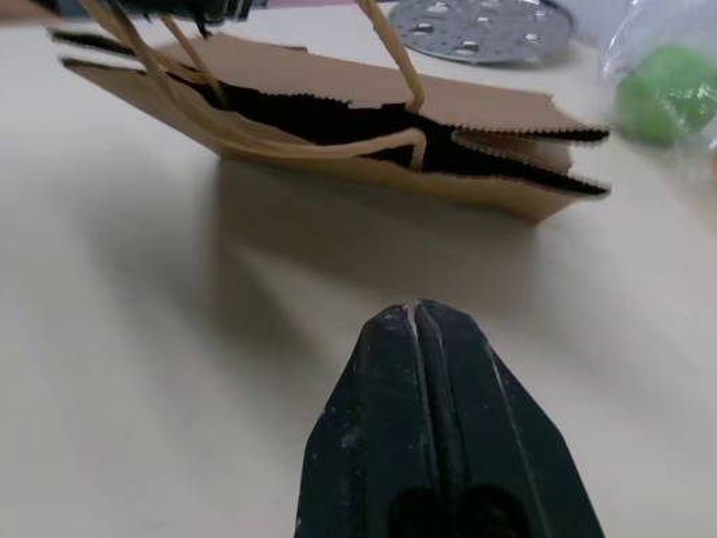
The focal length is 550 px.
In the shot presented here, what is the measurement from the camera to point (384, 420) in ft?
0.207

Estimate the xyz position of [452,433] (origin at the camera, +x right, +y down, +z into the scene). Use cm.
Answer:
(1.1, 1.9, 6.3)

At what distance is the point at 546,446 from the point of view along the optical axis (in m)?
0.063

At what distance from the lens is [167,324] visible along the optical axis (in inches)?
9.48

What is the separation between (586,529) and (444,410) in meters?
0.019

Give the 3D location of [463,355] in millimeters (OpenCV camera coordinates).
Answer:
(14, 12, 72)

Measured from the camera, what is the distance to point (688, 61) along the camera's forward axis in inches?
15.70

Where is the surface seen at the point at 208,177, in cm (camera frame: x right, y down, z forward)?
(-9.0, -5.5, 32.7)

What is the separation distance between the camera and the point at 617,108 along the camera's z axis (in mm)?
429

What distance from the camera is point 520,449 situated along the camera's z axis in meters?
0.061

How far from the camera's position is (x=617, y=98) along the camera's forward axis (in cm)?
42.5

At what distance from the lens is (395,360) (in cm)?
7.2

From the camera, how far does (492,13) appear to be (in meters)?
0.652
